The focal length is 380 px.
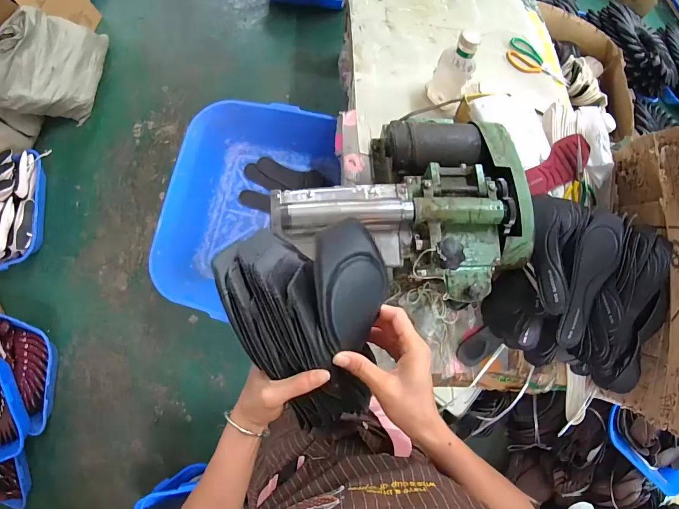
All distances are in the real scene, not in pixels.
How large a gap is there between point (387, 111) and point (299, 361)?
65.2 centimetres

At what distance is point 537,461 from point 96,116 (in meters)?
2.48

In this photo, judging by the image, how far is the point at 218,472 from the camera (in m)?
0.32

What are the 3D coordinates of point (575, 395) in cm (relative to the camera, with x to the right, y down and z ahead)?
(54.6, 28.6, 67.9)

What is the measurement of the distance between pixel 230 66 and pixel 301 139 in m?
0.84

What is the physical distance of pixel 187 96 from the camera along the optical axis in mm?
1528

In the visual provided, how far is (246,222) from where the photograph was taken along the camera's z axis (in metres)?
1.07

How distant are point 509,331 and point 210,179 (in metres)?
0.88

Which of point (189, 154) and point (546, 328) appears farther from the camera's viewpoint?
point (189, 154)

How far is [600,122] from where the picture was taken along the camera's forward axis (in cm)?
62.8

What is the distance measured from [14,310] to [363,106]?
180.9 centimetres

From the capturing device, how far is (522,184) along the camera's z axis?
532 mm

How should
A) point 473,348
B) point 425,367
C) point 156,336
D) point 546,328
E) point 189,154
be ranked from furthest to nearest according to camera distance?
point 156,336 → point 189,154 → point 473,348 → point 546,328 → point 425,367

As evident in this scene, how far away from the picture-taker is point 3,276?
1.33m

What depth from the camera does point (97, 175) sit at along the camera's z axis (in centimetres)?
145.6

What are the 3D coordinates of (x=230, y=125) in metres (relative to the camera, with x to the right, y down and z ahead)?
(-0.300, -0.381, 1.008)

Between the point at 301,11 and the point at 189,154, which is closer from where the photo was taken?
the point at 189,154

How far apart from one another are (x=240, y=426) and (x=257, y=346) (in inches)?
3.81

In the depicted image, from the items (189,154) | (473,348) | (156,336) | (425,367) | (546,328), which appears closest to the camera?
(425,367)

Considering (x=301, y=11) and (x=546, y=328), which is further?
(x=301, y=11)

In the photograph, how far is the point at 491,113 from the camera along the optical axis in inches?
26.16

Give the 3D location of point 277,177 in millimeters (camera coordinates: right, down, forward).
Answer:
(-180, -232, 1094)

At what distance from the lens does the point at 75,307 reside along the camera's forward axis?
1.39 metres
